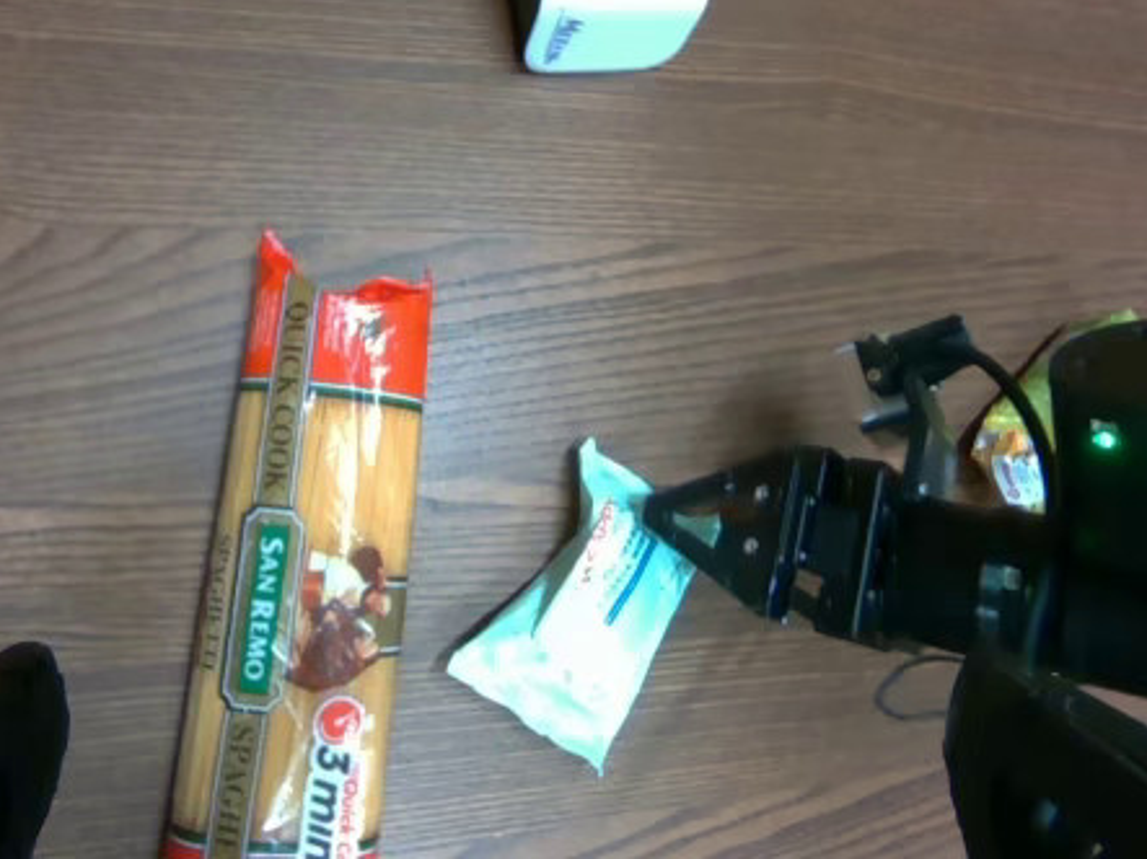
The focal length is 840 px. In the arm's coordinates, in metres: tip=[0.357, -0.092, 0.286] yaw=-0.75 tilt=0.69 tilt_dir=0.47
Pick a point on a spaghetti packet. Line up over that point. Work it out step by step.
Spaghetti packet: pixel (286, 738)
Where the gripper would land: (316, 587)
Offset right in the picture: about -0.008 m
Offset up in the picture: about -0.058 m
Picture right, in the arm's axes = (cos(yaw), sin(yaw)) = (cos(-0.75), sin(-0.75)) = (0.732, -0.682)
Picture up, in the arm's axes = (-sin(yaw), cos(yaw)) = (0.682, 0.732)
Move = offset right * picture right + offset up * picture up = -0.008 * (0.732, -0.682) + (-0.058) * (0.682, 0.732) = (-0.045, -0.037) m
New position = tip + move = (0.357, -0.092) + (-0.045, -0.037) = (0.312, -0.129) m
Distance to move = sqrt((-0.045)^2 + (-0.037)^2) = 0.058 m
Lined up before moving (within 0.02 m)? 0.058 >= 0.02, so no
